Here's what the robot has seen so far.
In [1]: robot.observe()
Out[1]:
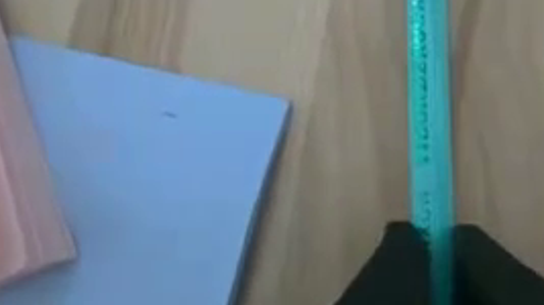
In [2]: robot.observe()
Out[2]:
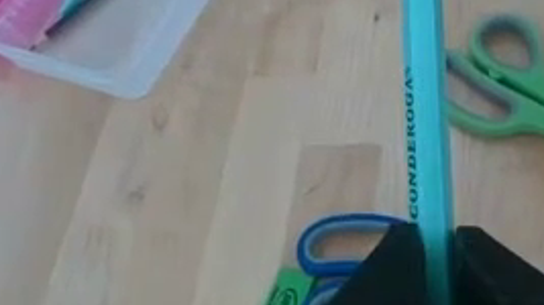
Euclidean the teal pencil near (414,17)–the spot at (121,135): 350 millimetres
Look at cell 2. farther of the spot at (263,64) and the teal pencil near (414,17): the spot at (263,64)
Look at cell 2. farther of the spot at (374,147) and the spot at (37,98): the spot at (37,98)
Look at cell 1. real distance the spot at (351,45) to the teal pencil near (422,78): 13 millimetres
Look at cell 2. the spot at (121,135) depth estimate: 440 millimetres
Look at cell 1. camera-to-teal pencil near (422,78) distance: 106 millimetres
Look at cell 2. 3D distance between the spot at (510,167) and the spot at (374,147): 77 millimetres
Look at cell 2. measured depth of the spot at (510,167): 331 millimetres
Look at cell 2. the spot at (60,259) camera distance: 409 millimetres
